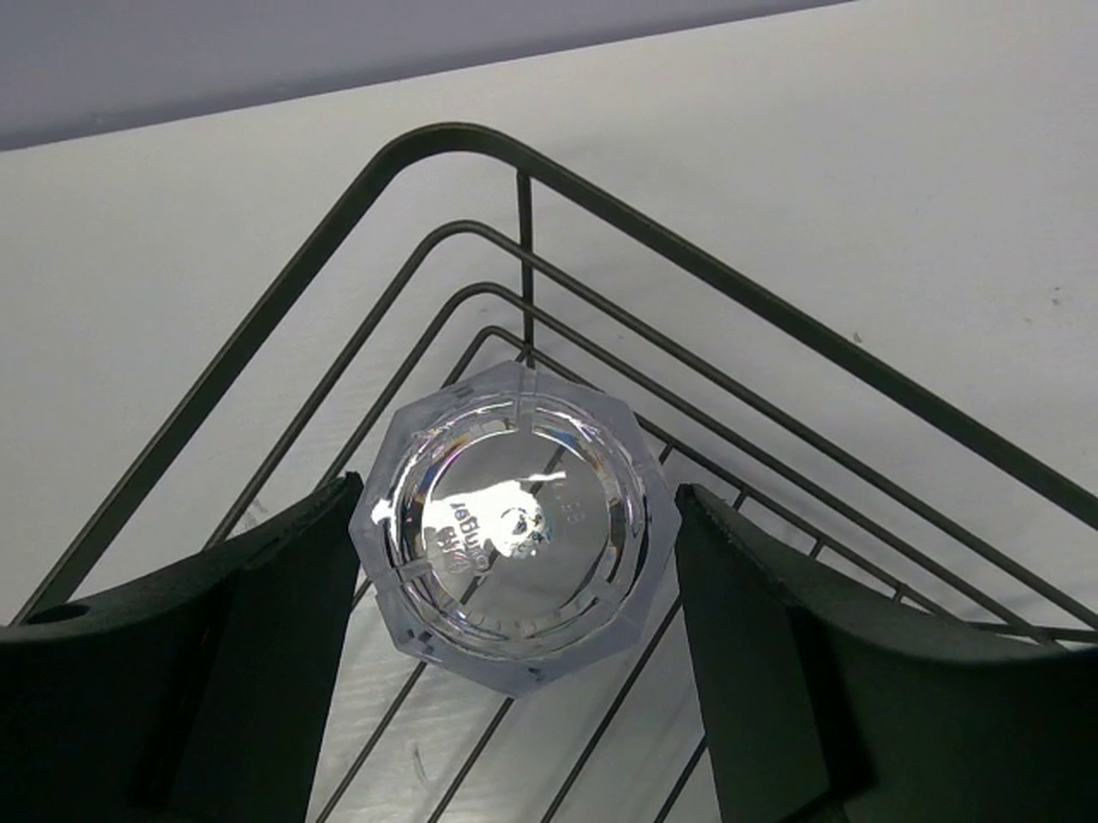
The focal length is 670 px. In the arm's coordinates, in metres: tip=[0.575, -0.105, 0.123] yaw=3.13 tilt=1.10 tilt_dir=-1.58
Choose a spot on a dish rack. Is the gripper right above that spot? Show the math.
Dish rack: at (421, 144)
Going straight down, the gripper lands at: (519, 495)
Offset right in the picture: about -0.024 m
Offset up in the picture: about 0.079 m
Picture right, in the arm's axes = (cos(yaw), sin(yaw)) = (cos(3.13), sin(3.13)) = (-1.000, 0.012)
Picture up, in the arm's axes = (-sin(yaw), cos(yaw)) = (-0.012, -1.000)
Move = offset right * picture right + offset up * picture up = -0.024 * (-1.000, 0.012) + 0.079 * (-0.012, -1.000) = (0.023, -0.079) m
New position = tip + move = (0.575, -0.105) + (0.023, -0.079) = (0.598, -0.184) m
Length of the move = sqrt(0.023^2 + (-0.079)^2) = 0.082 m
Lined up (within 0.02 m)? 0.082 >= 0.02, so no
